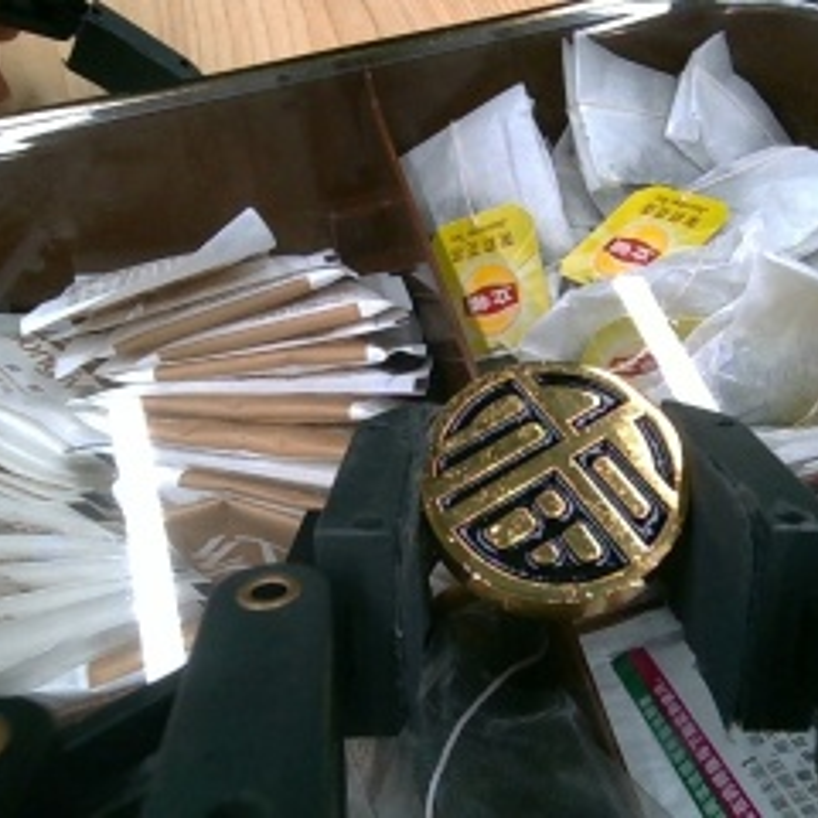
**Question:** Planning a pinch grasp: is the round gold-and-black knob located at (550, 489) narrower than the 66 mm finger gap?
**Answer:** yes

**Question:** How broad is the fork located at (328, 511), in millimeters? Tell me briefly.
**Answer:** I can't find the fork in this picture.

